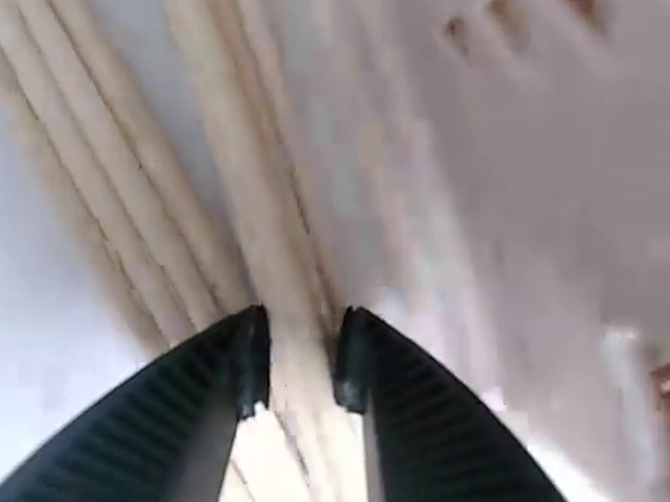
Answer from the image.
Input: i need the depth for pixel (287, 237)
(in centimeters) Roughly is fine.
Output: It's roughly 15 centimeters from the lens.
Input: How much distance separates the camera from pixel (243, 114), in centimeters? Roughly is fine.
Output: Maybe 14 centimeters.
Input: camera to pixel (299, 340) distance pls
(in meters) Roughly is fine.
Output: Looks like 0.16 meters.
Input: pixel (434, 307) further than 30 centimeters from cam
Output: Nope
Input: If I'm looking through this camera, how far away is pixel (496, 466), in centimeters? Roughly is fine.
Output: Somewhere near 10 centimeters.
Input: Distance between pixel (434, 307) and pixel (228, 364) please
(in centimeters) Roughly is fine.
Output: 6 centimeters or so.
